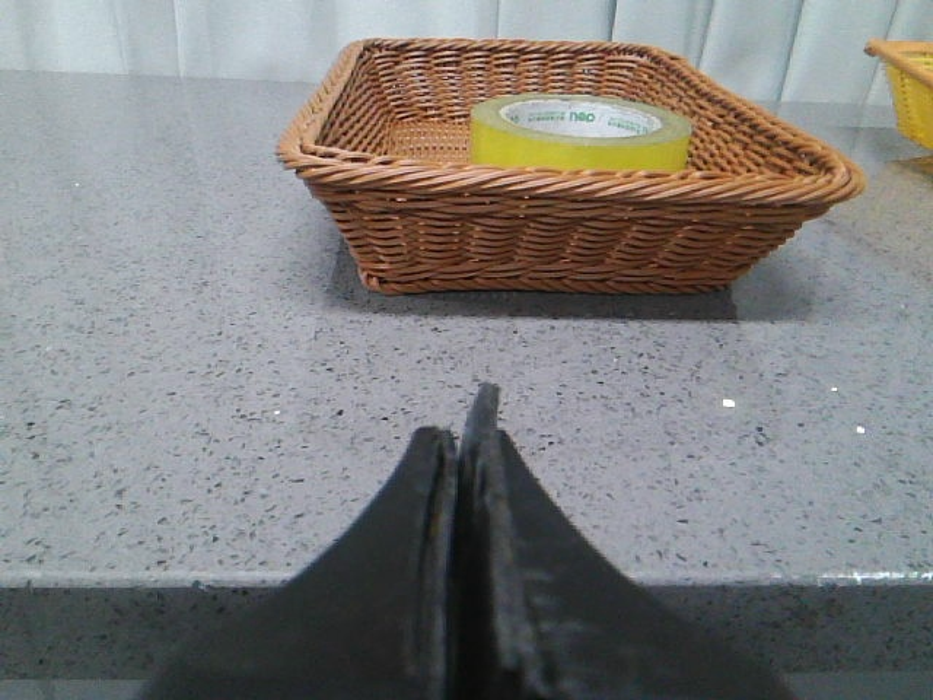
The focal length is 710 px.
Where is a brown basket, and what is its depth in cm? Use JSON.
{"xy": [563, 235], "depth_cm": 29.0}
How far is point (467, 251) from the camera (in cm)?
29.8
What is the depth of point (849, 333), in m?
0.31
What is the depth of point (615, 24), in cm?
71.7
